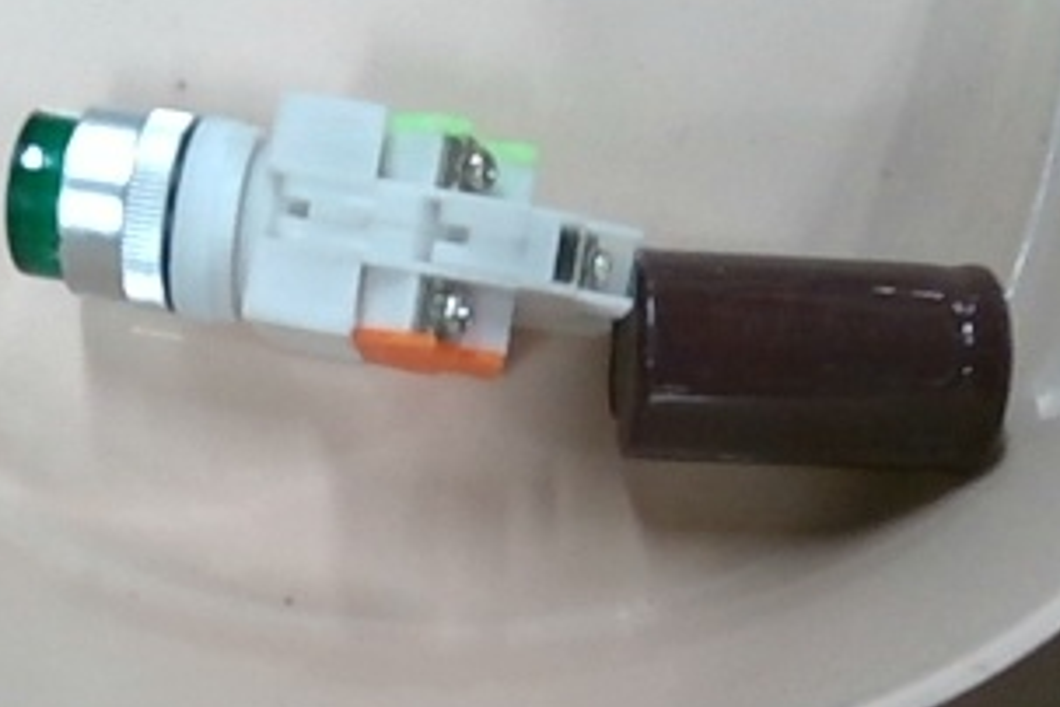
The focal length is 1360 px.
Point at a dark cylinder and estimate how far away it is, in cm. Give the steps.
Location: (750, 355)
Endpoints: (615, 352), (1010, 372)
Span in the image = √((1010 − 615)² + (372 − 352)²) = 396 px
Physical span ≈ 5.7 cm
Distance = focal length × physical span / span in the image = 1360 × 5.7 / 396 = 19.6 cm
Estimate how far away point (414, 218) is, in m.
0.196
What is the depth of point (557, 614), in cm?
21.0
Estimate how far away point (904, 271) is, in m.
0.200
